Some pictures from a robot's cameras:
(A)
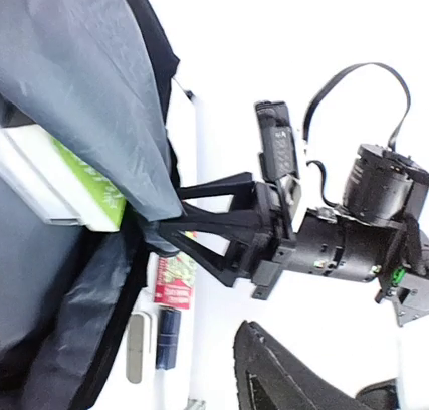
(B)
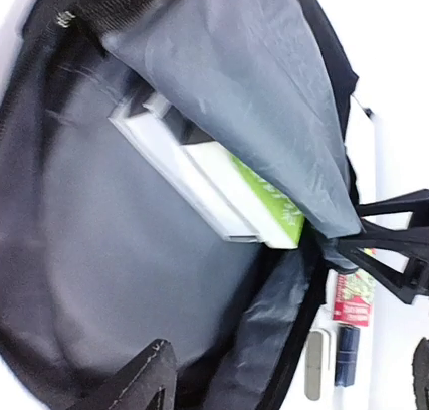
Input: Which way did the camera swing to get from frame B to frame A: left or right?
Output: right
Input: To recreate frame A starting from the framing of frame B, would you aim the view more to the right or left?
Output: right
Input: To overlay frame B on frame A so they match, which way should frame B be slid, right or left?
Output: left
